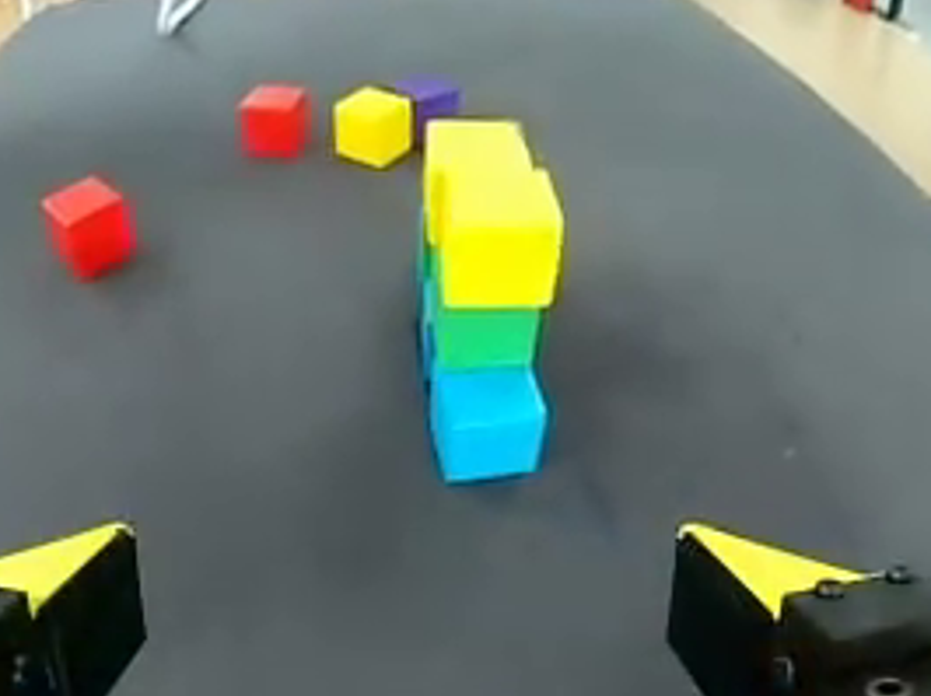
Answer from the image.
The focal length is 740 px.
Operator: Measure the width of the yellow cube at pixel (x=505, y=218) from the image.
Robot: 0.032 metres
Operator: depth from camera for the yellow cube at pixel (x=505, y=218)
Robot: 0.194 metres
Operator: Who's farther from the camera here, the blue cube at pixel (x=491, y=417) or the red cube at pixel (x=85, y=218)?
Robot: the red cube
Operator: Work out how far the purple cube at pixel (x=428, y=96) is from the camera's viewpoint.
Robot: 0.397 metres
